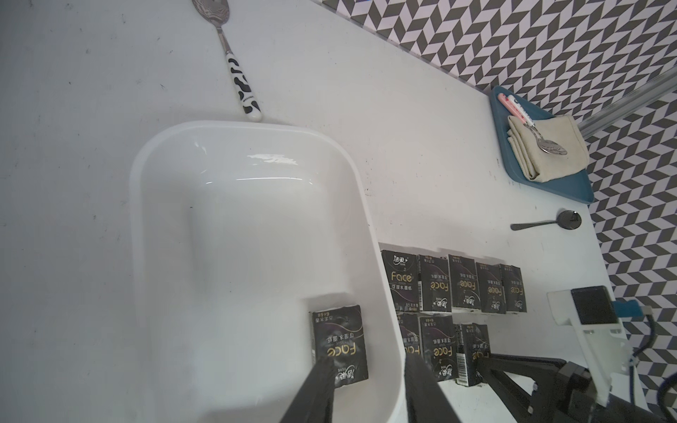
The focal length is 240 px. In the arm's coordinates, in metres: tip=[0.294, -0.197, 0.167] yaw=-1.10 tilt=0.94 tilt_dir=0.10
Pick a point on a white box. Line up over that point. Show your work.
White box: pixel (256, 227)
Going straight down, the gripper lands at: (279, 335)
Offset right in the picture: about -0.033 m
Offset up in the picture: about 0.093 m
Picture right, in the arm's axes = (cos(yaw), sin(yaw)) = (cos(-1.10), sin(-1.10)) = (0.454, -0.891)
Picture up, in the arm's axes = (-sin(yaw), cos(yaw)) = (0.891, 0.454)
Move = offset right * picture right + offset up * picture up = -0.033 * (0.454, -0.891) + 0.093 * (0.891, 0.454) = (0.068, 0.072) m
Target = tip + move = (0.294, -0.197) + (0.068, 0.072) = (0.362, -0.125) m
Length of the move = sqrt(0.068^2 + 0.072^2) = 0.099 m
Lined up before moving (within 0.02 m)? 0.099 >= 0.02, so no
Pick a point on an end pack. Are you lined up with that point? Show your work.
End pack: pixel (471, 348)
Going straight down, the gripper lands at: (279, 335)
Offset right in the picture: about 0.220 m
Offset up in the picture: about -0.017 m
Picture right, in the arm's axes = (cos(yaw), sin(yaw)) = (cos(-1.10), sin(-1.10)) = (0.454, -0.891)
Picture up, in the arm's axes = (-sin(yaw), cos(yaw)) = (0.891, 0.454)
Move = offset right * picture right + offset up * picture up = 0.220 * (0.454, -0.891) + (-0.017) * (0.891, 0.454) = (0.085, -0.204) m
Target = tip + move = (0.294, -0.197) + (0.085, -0.204) = (0.379, -0.401) m
Length of the move = sqrt(0.085^2 + (-0.204)^2) = 0.221 m
Lined up (within 0.02 m)? 0.221 >= 0.02, so no
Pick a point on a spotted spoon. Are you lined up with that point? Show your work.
Spotted spoon: pixel (235, 62)
Going straight down, the gripper lands at: (279, 335)
Offset right in the picture: about -0.083 m
Offset up in the picture: about 0.275 m
Picture right, in the arm's axes = (cos(yaw), sin(yaw)) = (cos(-1.10), sin(-1.10)) = (0.454, -0.891)
Picture up, in the arm's axes = (-sin(yaw), cos(yaw)) = (0.891, 0.454)
Move = offset right * picture right + offset up * picture up = -0.083 * (0.454, -0.891) + 0.275 * (0.891, 0.454) = (0.207, 0.199) m
Target = tip + move = (0.294, -0.197) + (0.207, 0.199) = (0.501, 0.002) m
Length of the move = sqrt(0.207^2 + 0.199^2) = 0.287 m
Lined up (within 0.02 m)? 0.287 >= 0.02, so no
